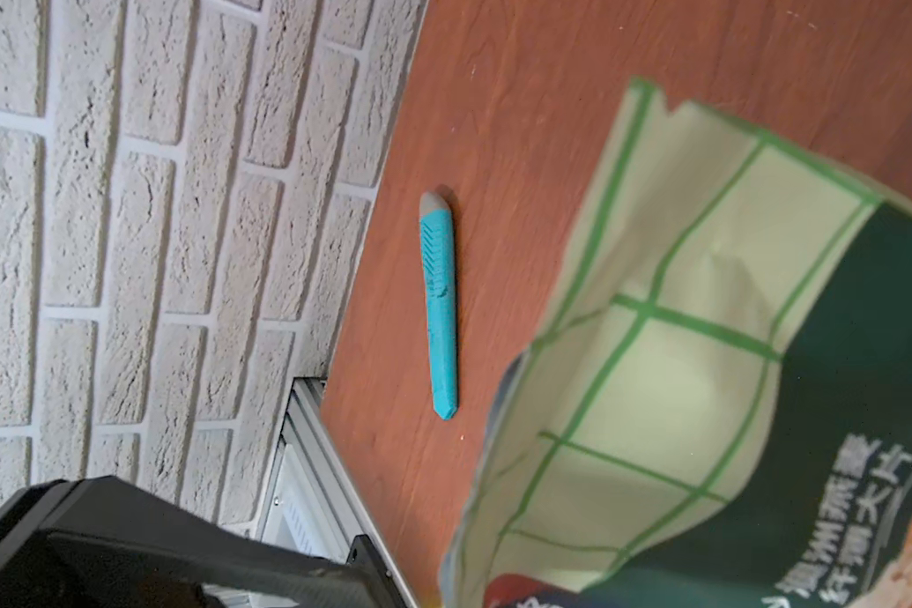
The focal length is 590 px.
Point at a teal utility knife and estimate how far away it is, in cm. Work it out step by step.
Location: (441, 306)
Opposite edges: (435, 191), (447, 420)
Apparent span = sqrt((447 - 435)^2 + (420 - 191)^2) = 229 px
True span: about 15.9 cm
Depth = focal length * true span / apparent span = 590 * 15.9 / 229 = 41.0 cm
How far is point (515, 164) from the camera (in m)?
0.389
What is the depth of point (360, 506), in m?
0.542
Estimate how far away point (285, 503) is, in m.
0.678
